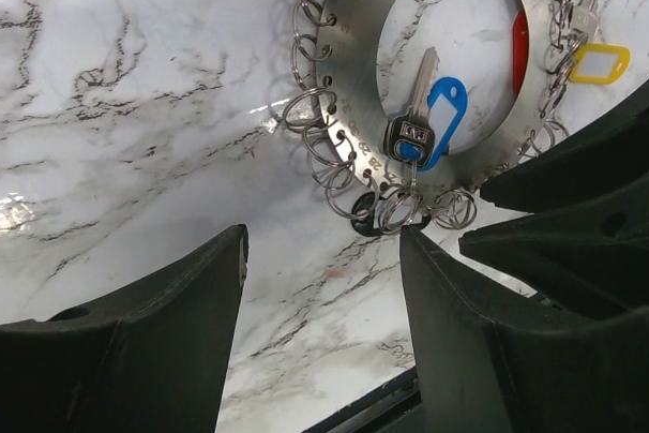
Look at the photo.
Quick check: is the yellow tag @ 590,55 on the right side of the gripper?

Yes

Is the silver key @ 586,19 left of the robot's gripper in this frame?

No

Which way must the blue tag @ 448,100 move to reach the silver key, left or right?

Right

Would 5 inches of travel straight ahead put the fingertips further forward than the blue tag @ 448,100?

Yes

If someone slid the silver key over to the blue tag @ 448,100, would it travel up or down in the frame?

Down

